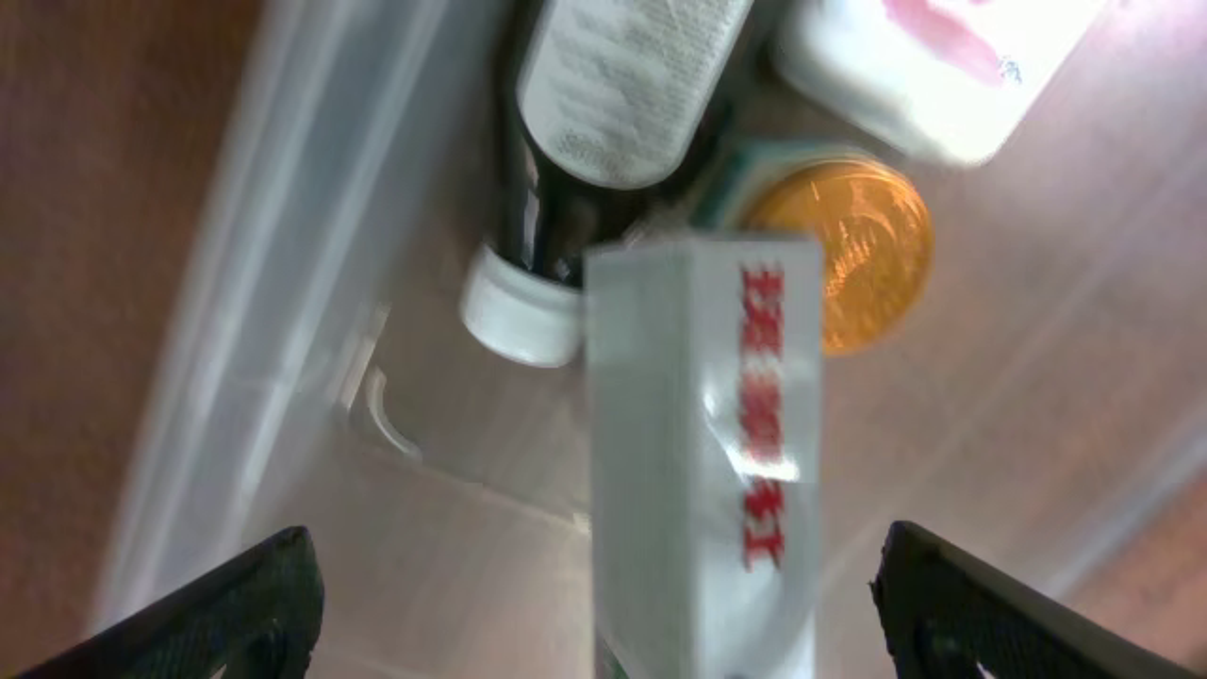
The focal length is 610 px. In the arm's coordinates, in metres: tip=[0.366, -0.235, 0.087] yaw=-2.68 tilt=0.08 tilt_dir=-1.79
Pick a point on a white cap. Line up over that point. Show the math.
White cap: at (521, 312)
Going straight down, the gripper lands at: (587, 331)
Offset right in the image ≈ -0.016 m
Offset up in the image ≈ 0.019 m
Image right, in the arm's axes = (cos(yaw), sin(yaw)) = (cos(-2.68), sin(-2.68)) = (-0.895, -0.445)
Image up, in the arm's axes = (-sin(yaw), cos(yaw)) = (0.445, -0.895)
Move = offset right × image right + offset up × image up = -0.016 × (-0.895, -0.445) + 0.019 × (0.445, -0.895) = (0.023, -0.010) m
New position = tip + move = (0.366, -0.235) + (0.023, -0.010) = (0.389, -0.245) m
Length of the move = √(0.023² + (-0.010)²) = 0.025 m
Lined up before moving (within 0.02 m)? 0.025 ≥ 0.02, so no
